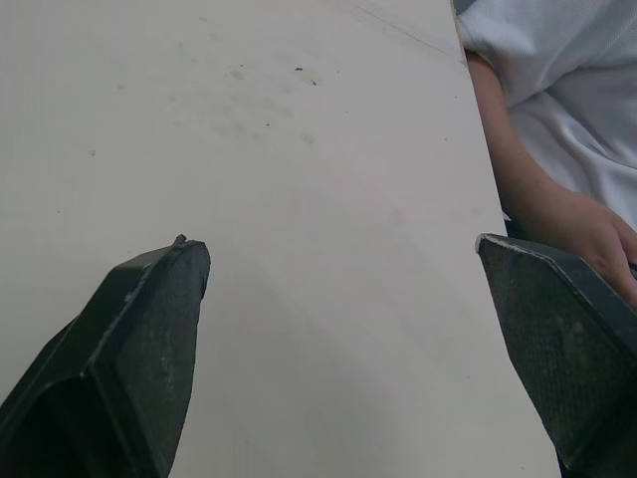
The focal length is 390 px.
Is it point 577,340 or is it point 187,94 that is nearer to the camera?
point 577,340

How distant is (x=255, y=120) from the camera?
19.9cm

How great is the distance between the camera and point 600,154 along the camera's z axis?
0.514m

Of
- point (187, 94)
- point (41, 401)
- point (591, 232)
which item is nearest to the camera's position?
point (41, 401)

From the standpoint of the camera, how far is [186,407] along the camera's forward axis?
0.269 ft

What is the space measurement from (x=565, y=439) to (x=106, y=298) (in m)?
0.082

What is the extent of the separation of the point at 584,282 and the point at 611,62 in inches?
22.92

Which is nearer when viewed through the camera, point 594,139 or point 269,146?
point 269,146

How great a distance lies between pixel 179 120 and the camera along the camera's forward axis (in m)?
0.177

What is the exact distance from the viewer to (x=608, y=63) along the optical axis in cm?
48.8

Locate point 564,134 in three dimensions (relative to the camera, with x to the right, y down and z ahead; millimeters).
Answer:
(334, -144, 519)

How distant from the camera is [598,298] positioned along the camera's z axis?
6.2 cm

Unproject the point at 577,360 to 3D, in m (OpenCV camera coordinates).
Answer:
(0.043, 0.020, 0.064)

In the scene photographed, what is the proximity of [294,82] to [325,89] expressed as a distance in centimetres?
2.2

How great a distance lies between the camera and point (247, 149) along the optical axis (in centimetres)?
18.5

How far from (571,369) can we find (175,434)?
0.072 metres

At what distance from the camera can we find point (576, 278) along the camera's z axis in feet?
0.213

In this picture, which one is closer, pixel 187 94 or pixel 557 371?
pixel 557 371

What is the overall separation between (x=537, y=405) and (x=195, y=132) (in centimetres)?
16.3

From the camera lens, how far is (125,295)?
0.064 metres

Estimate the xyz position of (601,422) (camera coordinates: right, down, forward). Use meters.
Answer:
(0.044, 0.028, 0.060)

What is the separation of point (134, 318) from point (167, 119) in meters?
0.137

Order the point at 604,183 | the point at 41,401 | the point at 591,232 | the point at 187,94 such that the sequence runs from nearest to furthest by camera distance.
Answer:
1. the point at 41,401
2. the point at 187,94
3. the point at 591,232
4. the point at 604,183
